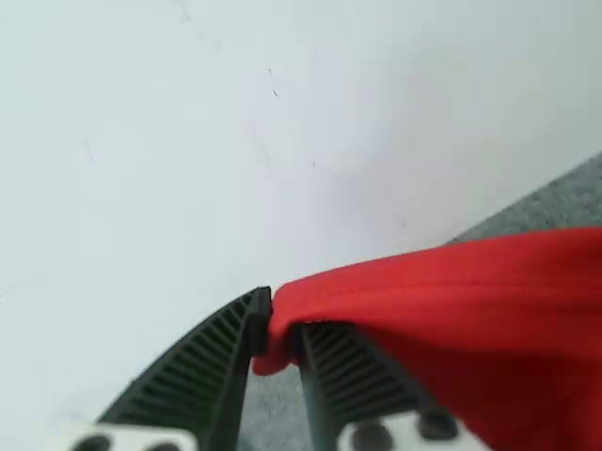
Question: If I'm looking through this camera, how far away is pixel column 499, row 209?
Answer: Roughly 34 cm

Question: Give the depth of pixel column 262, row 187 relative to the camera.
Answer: Roughly 29 cm

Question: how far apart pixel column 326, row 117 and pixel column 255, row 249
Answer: Roughly 11 cm

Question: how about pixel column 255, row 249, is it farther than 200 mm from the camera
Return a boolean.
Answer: True

